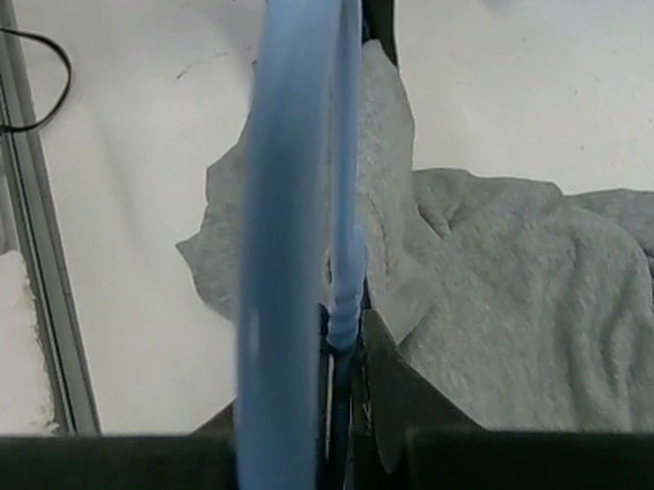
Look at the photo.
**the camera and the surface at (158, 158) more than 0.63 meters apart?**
No.

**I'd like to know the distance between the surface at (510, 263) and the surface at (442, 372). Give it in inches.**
Somewhere around 2.6 inches.

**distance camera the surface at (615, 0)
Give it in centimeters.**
Close to 43.9 centimeters.

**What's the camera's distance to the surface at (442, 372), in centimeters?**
28.6 centimeters, roughly.

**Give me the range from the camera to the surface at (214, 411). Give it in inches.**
14.0 inches.

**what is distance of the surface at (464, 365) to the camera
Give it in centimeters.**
Estimated at 28.9 centimeters.

